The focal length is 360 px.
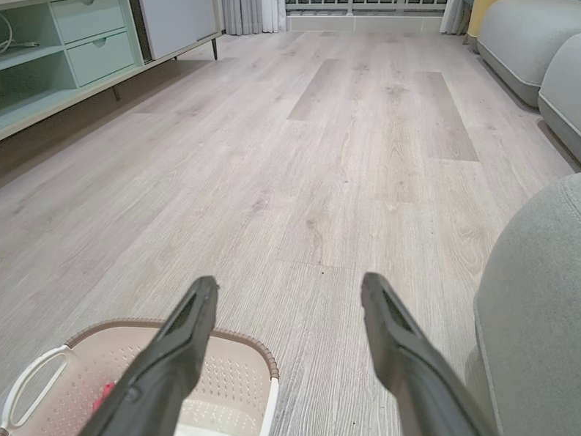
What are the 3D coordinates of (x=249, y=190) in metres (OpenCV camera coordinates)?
(-0.128, -0.084, 1.142)

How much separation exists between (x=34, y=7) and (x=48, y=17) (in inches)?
2.29

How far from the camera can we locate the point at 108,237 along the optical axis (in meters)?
0.95

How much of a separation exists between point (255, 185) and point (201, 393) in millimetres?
720

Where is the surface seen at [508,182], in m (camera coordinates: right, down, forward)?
(0.674, -0.110, 1.139)

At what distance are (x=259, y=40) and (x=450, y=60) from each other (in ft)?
5.81

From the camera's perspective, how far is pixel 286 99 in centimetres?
194.3

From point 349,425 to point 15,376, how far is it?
0.58 meters

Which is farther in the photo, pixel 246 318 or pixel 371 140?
pixel 371 140

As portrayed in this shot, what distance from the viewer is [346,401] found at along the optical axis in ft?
1.86

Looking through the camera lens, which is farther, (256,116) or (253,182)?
(256,116)

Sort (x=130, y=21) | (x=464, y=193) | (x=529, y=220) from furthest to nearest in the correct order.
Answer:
(x=130, y=21) > (x=464, y=193) > (x=529, y=220)

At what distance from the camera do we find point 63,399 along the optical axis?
0.47 m

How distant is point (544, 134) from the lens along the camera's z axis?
1.44 m

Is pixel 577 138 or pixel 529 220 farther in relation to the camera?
pixel 577 138

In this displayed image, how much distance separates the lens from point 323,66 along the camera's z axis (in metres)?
2.54

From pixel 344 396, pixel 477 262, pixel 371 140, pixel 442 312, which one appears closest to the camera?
pixel 344 396

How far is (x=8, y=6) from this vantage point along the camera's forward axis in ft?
3.81

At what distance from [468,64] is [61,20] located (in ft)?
7.67

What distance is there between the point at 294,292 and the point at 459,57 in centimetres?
259.7

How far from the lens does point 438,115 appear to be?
165.2 cm

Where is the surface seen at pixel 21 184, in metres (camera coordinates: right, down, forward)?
(-0.921, -0.115, 1.230)

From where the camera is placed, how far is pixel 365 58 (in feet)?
8.85
